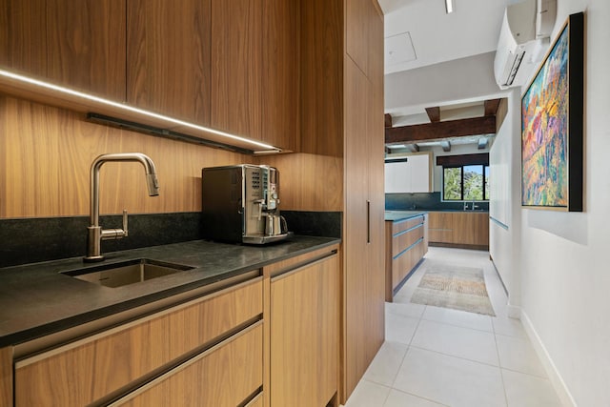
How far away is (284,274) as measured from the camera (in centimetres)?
125

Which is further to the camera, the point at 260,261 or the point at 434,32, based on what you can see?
the point at 434,32

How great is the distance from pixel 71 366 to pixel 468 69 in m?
4.36

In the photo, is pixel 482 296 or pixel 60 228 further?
pixel 482 296

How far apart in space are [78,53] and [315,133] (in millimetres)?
1155

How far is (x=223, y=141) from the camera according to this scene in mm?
1704

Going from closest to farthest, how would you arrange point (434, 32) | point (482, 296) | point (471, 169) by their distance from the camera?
point (434, 32)
point (482, 296)
point (471, 169)

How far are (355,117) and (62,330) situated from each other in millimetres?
1708

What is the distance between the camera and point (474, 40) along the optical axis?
9.91ft

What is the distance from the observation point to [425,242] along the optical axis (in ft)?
18.8

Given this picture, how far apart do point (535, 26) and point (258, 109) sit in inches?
85.1

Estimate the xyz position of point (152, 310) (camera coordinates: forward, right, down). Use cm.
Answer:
(74, -39, 27)

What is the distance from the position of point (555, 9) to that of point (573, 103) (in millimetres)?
911

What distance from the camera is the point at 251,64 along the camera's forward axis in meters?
1.47

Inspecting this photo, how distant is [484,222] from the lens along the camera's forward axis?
6.69m

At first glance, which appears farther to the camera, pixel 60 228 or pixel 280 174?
pixel 280 174

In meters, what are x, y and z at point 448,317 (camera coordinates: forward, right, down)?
(2.91, 1.45, 1.16)

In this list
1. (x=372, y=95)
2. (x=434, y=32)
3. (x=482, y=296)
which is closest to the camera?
(x=372, y=95)

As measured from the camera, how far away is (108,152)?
50.3 inches

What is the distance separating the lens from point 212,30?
1.27 meters

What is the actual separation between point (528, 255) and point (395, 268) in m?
1.34

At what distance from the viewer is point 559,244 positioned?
5.97 ft

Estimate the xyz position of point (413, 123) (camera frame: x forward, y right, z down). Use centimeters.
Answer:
(597, 224, -166)
